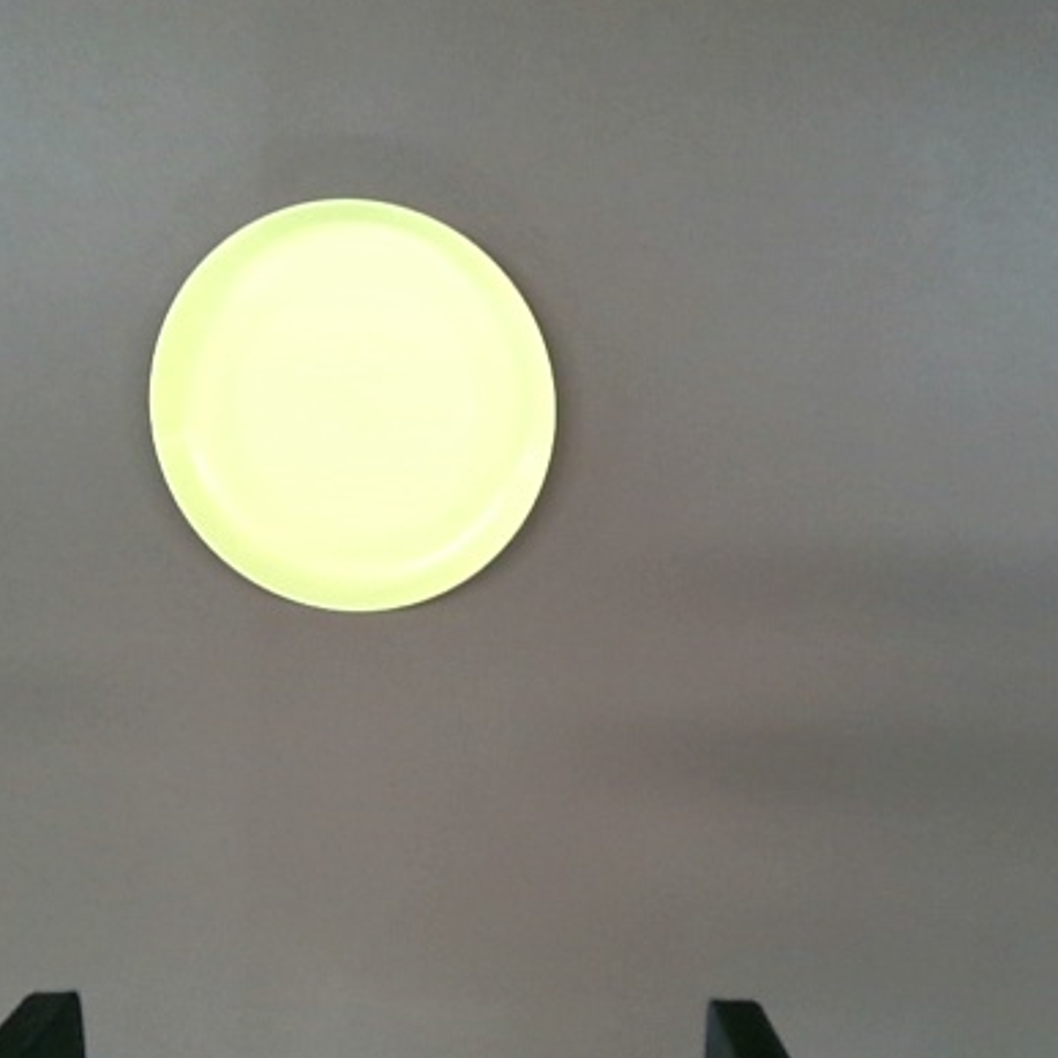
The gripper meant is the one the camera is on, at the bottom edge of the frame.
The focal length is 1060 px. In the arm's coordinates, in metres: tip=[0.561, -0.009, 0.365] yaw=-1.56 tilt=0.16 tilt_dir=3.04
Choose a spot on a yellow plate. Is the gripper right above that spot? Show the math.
Yellow plate: pixel (353, 404)
Where the gripper would land: (458, 566)
Error right in the picture ≈ -0.048 m
Error up in the picture ≈ 0.077 m
Picture right, in the arm's axes = (cos(yaw), sin(yaw)) = (cos(-1.56), sin(-1.56)) = (0.011, -1.000)
Picture up, in the arm's axes = (-sin(yaw), cos(yaw)) = (1.000, 0.011)
Move = error right × picture right + error up × picture up = -0.048 × (0.011, -1.000) + 0.077 × (1.000, 0.011) = (0.076, 0.049) m
New position = tip + move = (0.561, -0.009) + (0.076, 0.049) = (0.637, 0.040) m
Distance to move = √(0.076² + 0.049²) = 0.090 m
Lined up (within 0.02 m)? 0.090 ≥ 0.02, so no
